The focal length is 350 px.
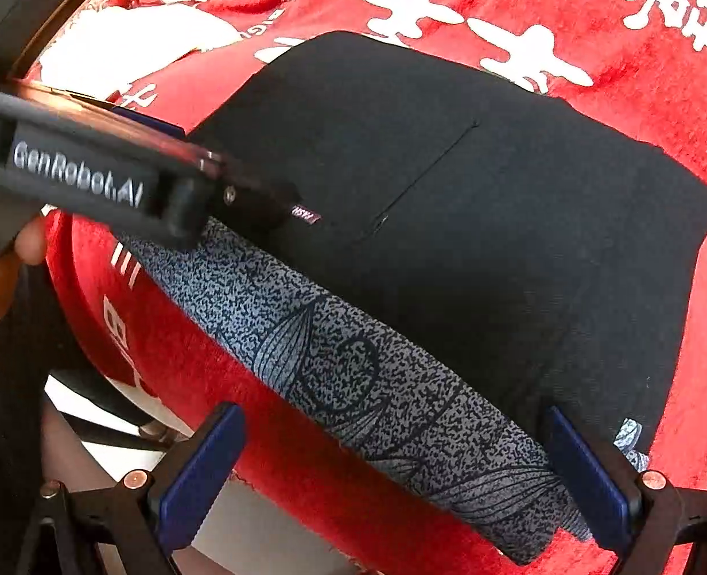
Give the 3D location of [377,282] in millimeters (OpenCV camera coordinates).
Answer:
(9, -2, 125)

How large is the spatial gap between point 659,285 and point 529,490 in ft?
0.32

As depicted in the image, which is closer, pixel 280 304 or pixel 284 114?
pixel 280 304

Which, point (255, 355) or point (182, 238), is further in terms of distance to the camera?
point (255, 355)

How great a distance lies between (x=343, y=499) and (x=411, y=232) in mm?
130

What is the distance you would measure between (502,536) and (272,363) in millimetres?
97

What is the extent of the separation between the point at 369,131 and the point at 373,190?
35 mm

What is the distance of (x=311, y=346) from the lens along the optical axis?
0.11 metres

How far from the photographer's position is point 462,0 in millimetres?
346

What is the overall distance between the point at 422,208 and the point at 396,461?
3.59 inches

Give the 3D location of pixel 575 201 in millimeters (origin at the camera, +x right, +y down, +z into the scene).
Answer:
(91, -37, 124)

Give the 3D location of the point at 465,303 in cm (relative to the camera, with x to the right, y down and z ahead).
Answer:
(3.8, 0.5, 11.9)

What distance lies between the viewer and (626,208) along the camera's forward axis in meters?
0.12

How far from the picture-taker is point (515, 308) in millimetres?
115

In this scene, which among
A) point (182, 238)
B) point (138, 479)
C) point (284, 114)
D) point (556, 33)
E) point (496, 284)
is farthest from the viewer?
point (556, 33)

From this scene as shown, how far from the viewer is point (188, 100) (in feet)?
0.95

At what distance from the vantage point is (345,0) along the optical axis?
432 millimetres

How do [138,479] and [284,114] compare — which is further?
[284,114]

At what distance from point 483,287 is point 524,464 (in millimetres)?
62

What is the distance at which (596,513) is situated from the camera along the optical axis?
59 mm

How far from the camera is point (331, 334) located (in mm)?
114

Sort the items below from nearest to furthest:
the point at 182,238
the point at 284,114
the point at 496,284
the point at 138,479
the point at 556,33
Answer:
the point at 138,479, the point at 182,238, the point at 496,284, the point at 284,114, the point at 556,33

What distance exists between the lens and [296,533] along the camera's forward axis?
511 millimetres
